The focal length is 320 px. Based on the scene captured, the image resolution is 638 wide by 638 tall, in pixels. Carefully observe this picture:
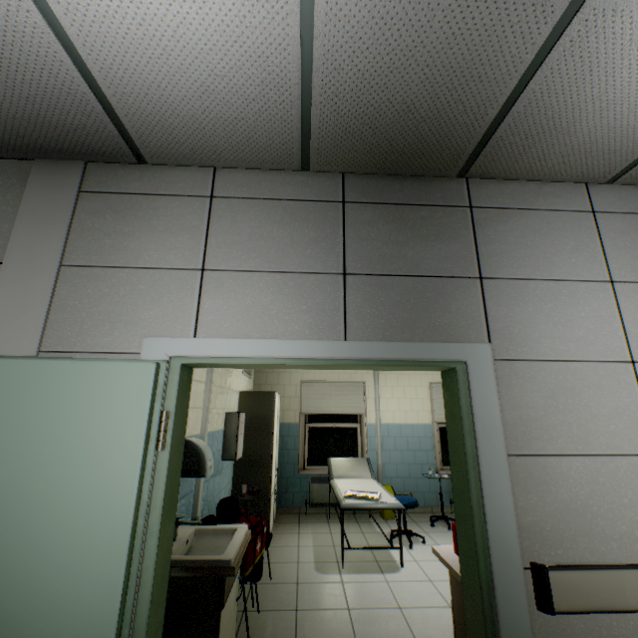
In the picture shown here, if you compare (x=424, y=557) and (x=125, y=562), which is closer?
(x=125, y=562)

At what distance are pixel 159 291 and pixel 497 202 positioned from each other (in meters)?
2.14

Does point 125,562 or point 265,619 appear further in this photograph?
point 265,619

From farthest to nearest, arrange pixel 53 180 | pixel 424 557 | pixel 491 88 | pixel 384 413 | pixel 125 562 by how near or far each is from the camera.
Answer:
pixel 384 413
pixel 424 557
pixel 53 180
pixel 491 88
pixel 125 562

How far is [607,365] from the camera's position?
5.87ft

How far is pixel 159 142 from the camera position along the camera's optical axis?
1.82m

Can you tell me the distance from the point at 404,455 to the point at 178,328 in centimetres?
583

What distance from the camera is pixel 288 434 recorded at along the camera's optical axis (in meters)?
6.31

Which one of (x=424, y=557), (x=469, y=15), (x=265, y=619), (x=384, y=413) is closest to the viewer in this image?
(x=469, y=15)

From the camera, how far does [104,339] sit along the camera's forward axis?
5.54 feet

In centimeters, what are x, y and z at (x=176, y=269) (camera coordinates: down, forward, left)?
(-28, 182, 81)

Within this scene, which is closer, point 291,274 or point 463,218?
point 291,274

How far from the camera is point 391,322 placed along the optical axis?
70.7 inches

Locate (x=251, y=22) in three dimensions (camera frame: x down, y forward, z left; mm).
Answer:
(-1165, 1253, 264)

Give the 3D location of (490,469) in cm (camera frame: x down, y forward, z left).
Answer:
(74, 158, -85)

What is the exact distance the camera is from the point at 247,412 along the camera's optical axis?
488 cm

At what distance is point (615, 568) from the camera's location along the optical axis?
1473mm

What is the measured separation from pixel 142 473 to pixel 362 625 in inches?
107

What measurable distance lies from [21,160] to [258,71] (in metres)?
1.66

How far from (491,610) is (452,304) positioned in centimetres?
145

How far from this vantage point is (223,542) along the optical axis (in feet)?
7.58

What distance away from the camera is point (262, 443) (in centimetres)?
477

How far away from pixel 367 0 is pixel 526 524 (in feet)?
7.73
